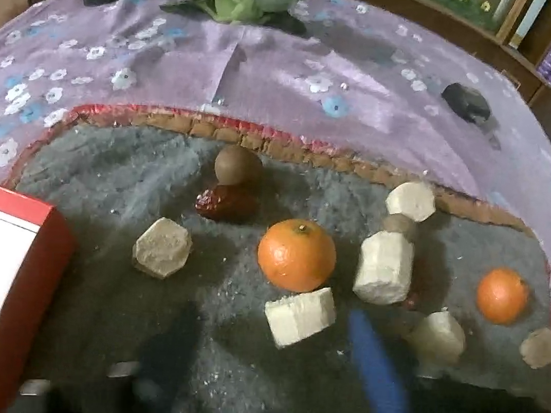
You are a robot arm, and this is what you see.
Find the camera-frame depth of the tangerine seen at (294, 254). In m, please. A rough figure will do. 0.13 m
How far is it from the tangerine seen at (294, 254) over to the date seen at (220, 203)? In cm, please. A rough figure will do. 4 cm
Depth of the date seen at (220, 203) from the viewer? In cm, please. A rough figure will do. 15 cm
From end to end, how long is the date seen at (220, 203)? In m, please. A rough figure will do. 0.03 m
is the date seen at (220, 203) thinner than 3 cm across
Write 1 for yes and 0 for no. 1
